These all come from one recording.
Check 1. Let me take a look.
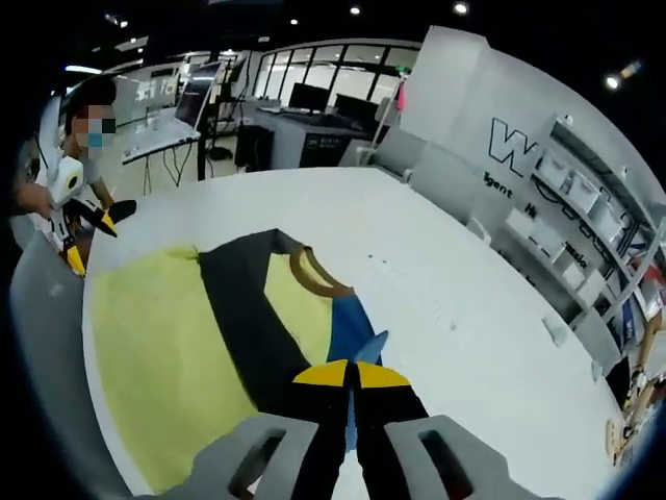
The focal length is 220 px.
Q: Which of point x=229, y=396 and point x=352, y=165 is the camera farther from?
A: Point x=352, y=165.
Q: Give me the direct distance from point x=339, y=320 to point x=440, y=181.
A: ~1.33 m.
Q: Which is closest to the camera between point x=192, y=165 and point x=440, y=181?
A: Point x=440, y=181.
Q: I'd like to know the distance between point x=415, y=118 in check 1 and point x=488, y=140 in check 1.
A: ~0.87 m.
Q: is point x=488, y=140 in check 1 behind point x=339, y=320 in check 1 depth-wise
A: Yes.
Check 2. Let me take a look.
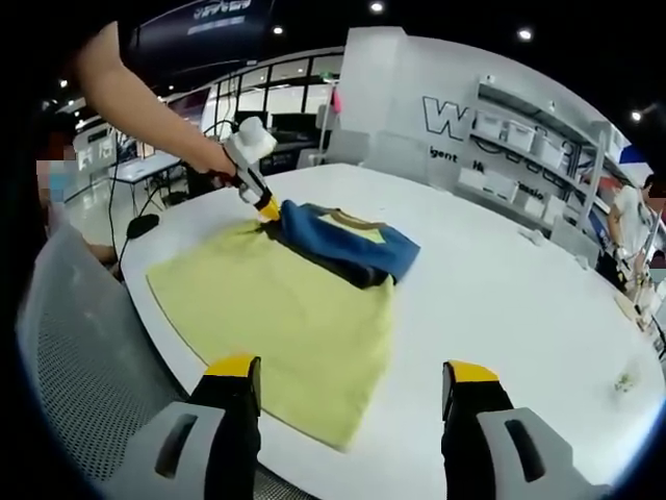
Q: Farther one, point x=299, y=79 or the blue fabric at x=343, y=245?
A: Point x=299, y=79.
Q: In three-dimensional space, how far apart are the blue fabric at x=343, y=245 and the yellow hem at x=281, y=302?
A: ~0.16 m.
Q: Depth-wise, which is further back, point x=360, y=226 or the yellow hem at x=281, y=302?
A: Point x=360, y=226.
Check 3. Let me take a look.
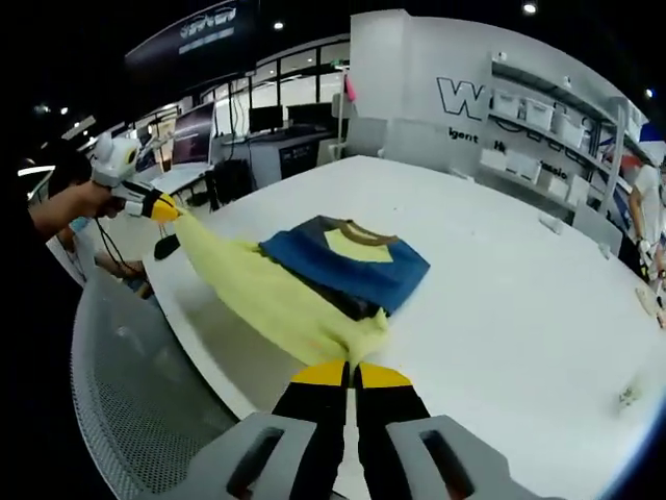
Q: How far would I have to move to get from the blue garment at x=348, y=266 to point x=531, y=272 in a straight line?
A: ~0.44 m.
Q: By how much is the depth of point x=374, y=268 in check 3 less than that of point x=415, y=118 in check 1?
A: 1.66 m.
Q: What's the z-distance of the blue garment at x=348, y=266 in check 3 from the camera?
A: ~0.38 m.
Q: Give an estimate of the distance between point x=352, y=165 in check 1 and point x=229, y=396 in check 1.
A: ~2.38 m.
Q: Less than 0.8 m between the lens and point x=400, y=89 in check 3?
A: No.
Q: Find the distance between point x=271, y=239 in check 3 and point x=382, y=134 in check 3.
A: ~2.29 m.
